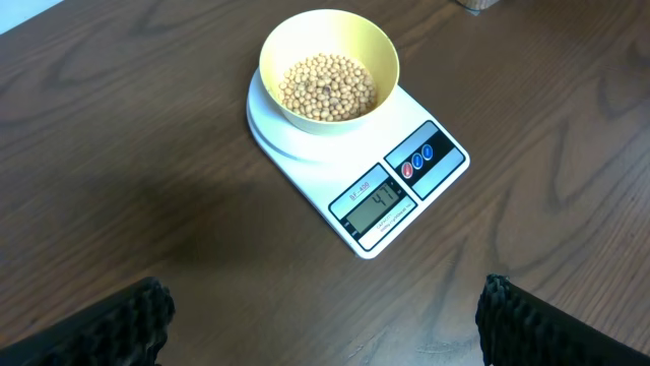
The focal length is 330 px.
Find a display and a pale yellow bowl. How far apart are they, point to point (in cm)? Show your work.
Display: at (380, 201), depth ≈ 30.5 cm
Pale yellow bowl: at (326, 31), depth ≈ 31.2 cm
Gap across the image ≈ 16.9 cm
Depth gap = 31.2 − 30.5 = 0.7 cm
Total distance = √(gap across the image² + depth gap²) = √(16.9² + 0.7²) = 16.9 cm
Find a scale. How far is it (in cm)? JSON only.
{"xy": [371, 174], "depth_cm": 31.1}
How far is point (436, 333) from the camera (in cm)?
28.3
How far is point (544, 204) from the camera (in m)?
0.329
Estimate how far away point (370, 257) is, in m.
0.291
